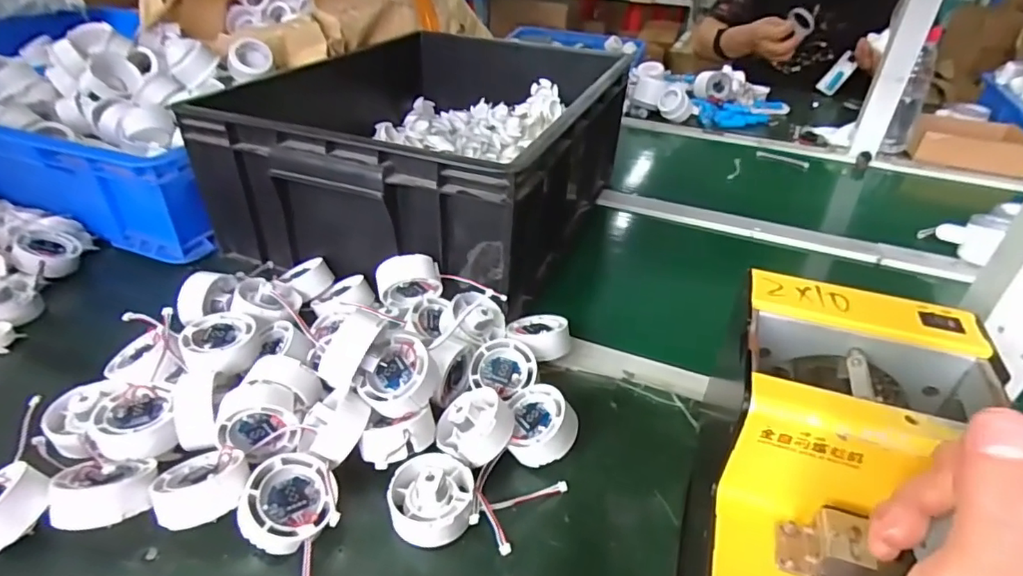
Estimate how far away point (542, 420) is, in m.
0.395
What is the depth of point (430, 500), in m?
0.348
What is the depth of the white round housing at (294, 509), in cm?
34.6
